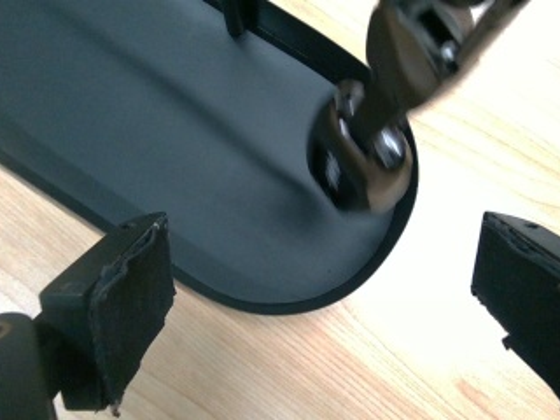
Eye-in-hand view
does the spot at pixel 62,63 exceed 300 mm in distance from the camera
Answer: no
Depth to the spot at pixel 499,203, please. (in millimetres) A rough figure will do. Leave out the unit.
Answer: 234
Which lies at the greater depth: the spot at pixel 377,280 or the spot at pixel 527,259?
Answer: spot at pixel 377,280
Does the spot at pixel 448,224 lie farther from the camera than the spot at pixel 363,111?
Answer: yes
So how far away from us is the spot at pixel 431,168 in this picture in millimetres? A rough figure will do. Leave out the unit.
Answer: 235
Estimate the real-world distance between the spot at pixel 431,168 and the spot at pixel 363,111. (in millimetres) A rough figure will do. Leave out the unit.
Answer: 97
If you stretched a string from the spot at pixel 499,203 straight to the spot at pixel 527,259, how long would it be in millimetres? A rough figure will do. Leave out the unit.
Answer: 182
